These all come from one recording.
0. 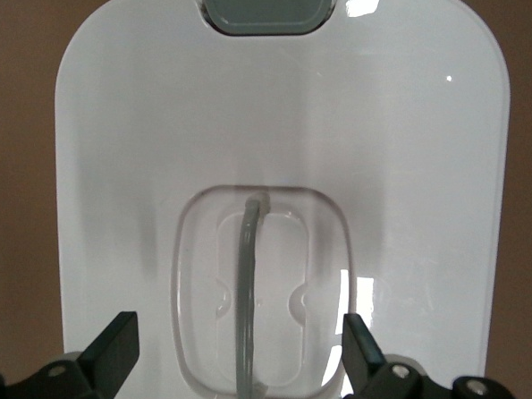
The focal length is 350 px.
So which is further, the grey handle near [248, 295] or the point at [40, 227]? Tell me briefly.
The farther one is the point at [40, 227].
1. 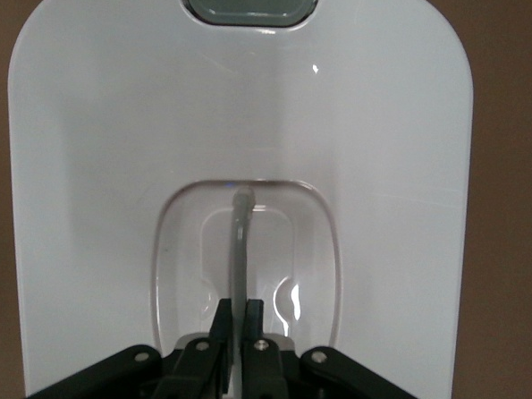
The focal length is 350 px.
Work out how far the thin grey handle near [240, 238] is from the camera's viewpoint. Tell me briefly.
Roughly 179mm.
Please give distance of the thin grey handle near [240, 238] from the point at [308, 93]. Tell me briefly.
Approximately 82mm.
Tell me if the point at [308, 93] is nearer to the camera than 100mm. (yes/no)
no
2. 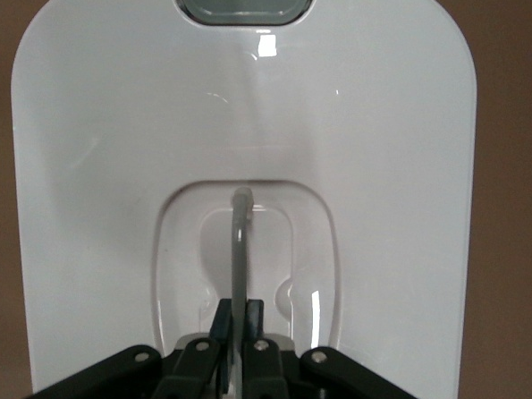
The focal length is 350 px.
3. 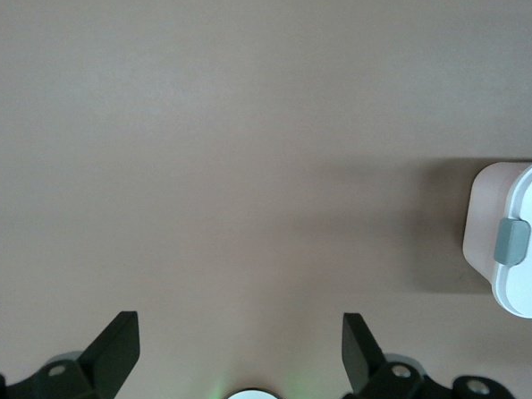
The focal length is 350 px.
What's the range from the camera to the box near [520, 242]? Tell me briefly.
Close to 470mm.
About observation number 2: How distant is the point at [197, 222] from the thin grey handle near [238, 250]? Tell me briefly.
Roughly 28mm.
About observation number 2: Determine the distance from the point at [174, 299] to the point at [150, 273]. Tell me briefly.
The distance is about 19mm.
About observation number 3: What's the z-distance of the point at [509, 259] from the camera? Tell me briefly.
Around 475mm.
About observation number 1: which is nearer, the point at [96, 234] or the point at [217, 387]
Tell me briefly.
The point at [217, 387], by the look of it.
